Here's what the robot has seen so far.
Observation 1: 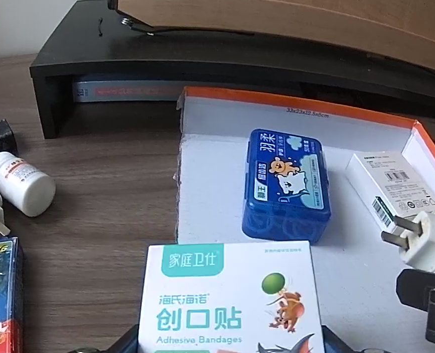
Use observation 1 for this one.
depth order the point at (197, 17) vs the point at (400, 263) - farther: The point at (197, 17).
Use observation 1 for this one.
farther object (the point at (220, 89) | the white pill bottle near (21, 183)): The point at (220, 89).
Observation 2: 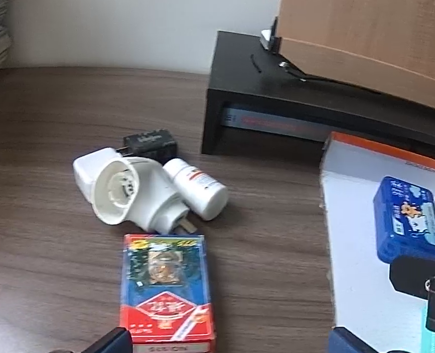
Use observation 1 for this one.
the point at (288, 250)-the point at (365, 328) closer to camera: The point at (288, 250).
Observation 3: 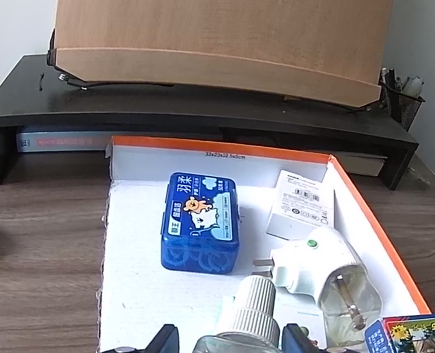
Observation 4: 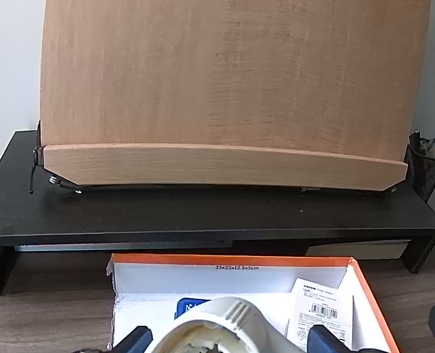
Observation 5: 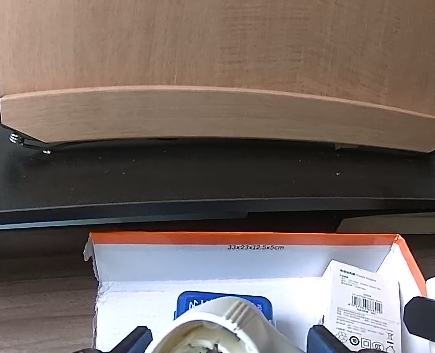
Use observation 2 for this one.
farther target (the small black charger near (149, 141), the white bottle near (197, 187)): The small black charger.
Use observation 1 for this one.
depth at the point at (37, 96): 286 millimeters.
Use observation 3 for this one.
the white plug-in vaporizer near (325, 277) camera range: 242 millimeters.
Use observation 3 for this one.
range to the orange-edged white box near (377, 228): 295 millimeters.
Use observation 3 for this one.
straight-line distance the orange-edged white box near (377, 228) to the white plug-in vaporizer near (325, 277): 87 millimeters.
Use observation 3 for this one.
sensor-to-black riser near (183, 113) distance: 344 millimeters.
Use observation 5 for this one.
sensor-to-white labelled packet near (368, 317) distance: 221 millimeters.
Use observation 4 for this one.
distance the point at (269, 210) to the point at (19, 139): 294 millimeters.
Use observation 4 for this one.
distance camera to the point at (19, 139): 390 millimeters.
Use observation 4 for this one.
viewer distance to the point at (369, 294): 299 millimeters.
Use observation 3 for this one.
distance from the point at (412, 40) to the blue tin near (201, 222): 546 millimeters.
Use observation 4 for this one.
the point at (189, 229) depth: 301 millimeters.
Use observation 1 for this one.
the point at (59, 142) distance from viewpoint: 315 millimeters.
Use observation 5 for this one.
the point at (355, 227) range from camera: 307 millimeters.
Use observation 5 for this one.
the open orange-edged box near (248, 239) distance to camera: 242 millimeters.
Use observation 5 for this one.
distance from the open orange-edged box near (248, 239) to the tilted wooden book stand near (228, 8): 159 millimeters.
